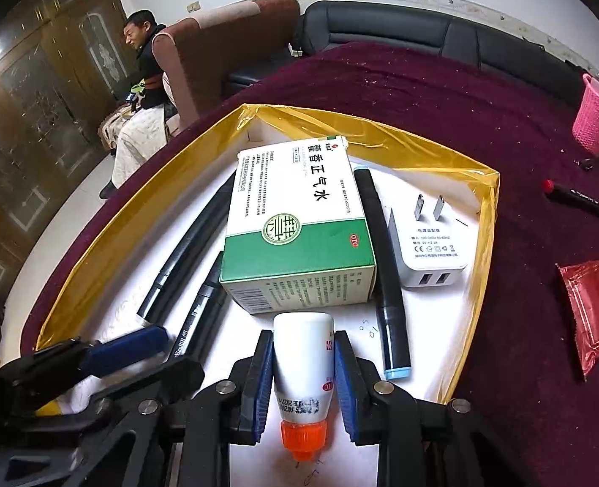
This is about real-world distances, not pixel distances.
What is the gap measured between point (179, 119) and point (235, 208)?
1.462 meters

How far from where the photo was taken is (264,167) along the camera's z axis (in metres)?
0.151

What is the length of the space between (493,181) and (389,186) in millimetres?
78

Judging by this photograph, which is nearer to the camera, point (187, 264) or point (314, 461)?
point (314, 461)

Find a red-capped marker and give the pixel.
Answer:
(575, 196)

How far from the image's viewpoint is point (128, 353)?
11.3 centimetres

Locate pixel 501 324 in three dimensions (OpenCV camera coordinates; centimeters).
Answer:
(12.5, 4.6, 11.8)

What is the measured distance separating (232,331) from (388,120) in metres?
0.255

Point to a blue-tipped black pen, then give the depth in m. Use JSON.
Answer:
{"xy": [382, 274], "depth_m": 0.130}

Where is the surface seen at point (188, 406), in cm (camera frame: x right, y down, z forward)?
(-3.6, 5.1, 6.5)

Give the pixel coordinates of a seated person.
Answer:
(143,63)

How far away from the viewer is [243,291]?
0.117 meters

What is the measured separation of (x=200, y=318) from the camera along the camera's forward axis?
5.20 inches

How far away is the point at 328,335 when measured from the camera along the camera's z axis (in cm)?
10.3

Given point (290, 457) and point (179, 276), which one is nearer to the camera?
point (290, 457)

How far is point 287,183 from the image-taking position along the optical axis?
13.9 centimetres

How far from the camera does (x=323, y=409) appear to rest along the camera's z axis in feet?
0.290

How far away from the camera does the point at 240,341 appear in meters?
0.135

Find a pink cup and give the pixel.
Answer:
[598,114]

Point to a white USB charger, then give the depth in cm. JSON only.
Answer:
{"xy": [429, 241], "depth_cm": 12.8}

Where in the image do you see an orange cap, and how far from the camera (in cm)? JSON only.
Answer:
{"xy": [304, 438], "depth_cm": 8.1}

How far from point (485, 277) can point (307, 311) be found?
0.094m

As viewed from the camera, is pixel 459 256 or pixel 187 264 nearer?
pixel 459 256
